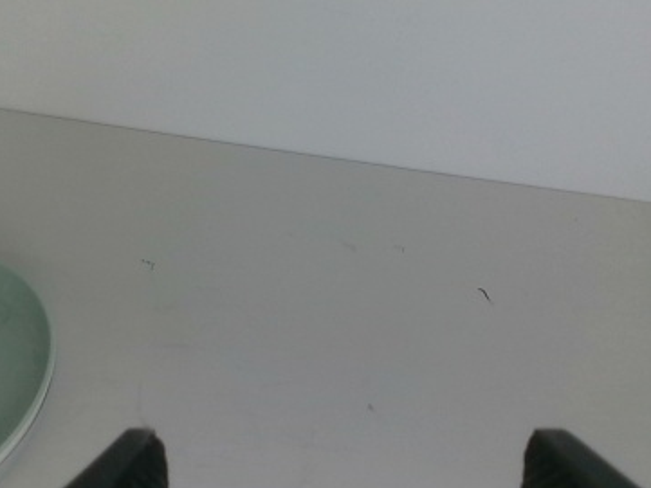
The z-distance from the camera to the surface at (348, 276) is 0.519 m.
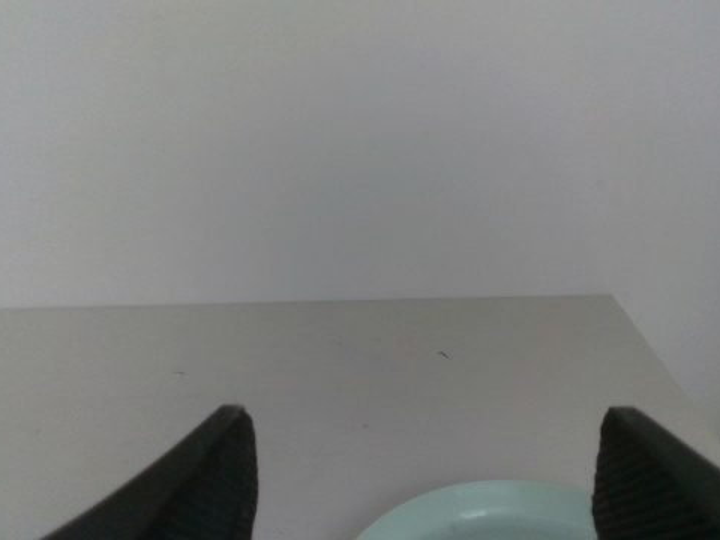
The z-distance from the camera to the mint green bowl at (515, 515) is 0.361 m.
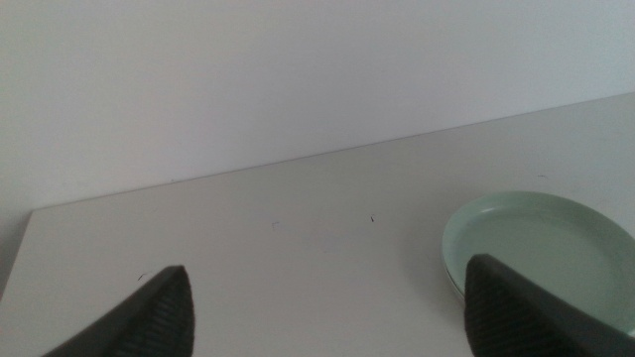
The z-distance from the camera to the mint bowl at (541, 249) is 0.492 m.
